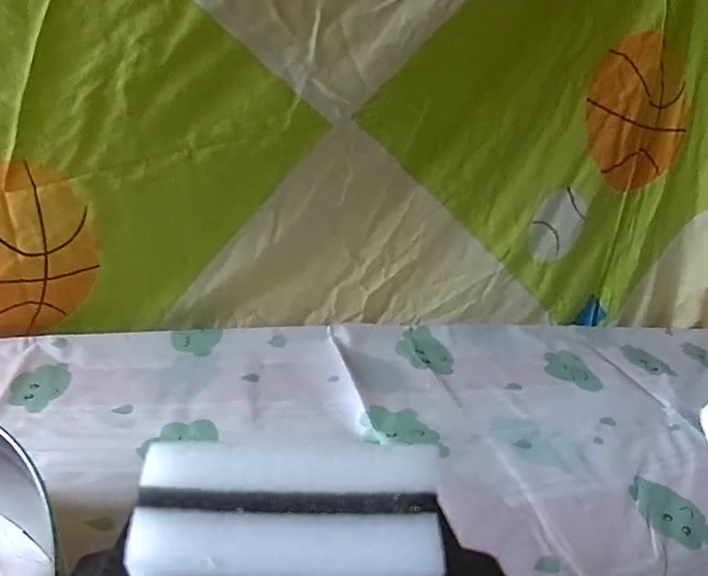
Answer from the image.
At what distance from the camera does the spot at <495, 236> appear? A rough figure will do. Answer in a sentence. The spot at <495, 236> sits about 462 mm away.
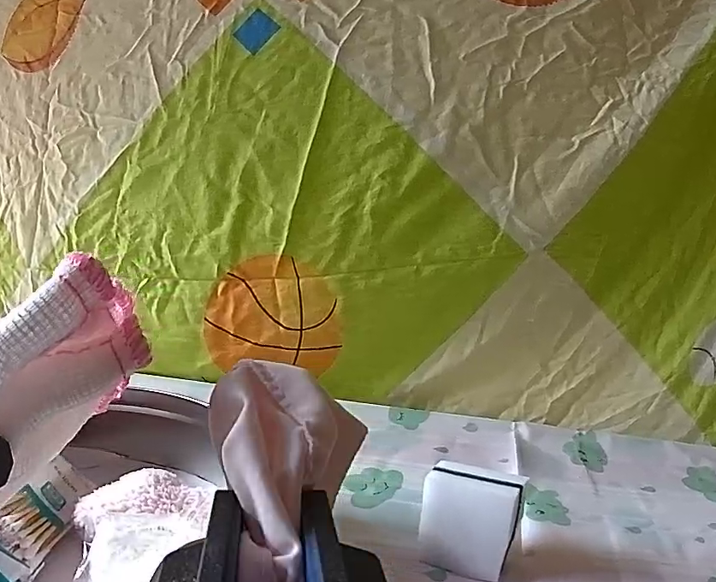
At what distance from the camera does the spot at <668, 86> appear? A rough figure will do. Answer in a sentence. The spot at <668, 86> sits about 398 mm away.
